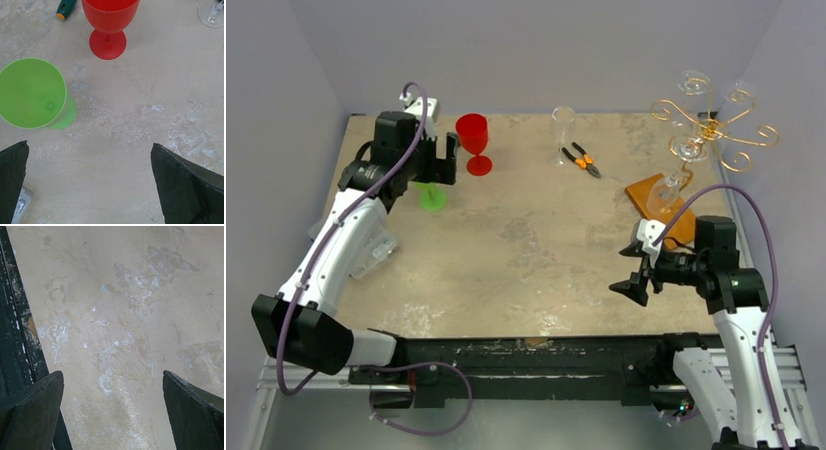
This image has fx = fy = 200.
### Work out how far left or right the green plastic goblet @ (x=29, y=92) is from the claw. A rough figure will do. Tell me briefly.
About 94 mm to the left, I think.

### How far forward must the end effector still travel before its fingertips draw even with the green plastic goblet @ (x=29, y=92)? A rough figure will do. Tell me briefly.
135 mm more.

